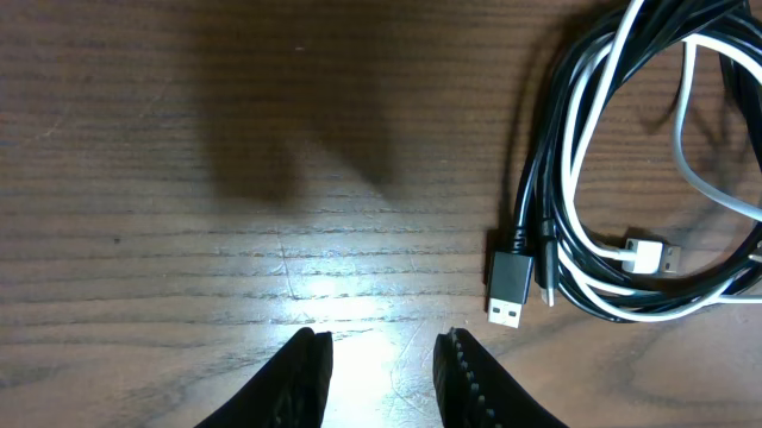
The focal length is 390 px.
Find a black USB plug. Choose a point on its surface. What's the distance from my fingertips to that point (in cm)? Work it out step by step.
Where the fingertips would meet: at (380, 351), depth ≈ 9.5 cm
Black USB plug: at (512, 265), depth ≈ 14.2 cm
Ahead = object depth - fingertip depth = 14.2 - 9.5 = 4.7 cm
Right of the fingertips ≈ 4.8 cm
Down from the fingertips ≈ -1.5 cm
Total distance = √(ahead² + right² + down²) = √(4.7² + 4.8² + (-1.5)²) = 6.9 cm
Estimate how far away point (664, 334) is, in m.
0.180
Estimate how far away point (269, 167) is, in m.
0.122
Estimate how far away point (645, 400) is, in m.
0.191
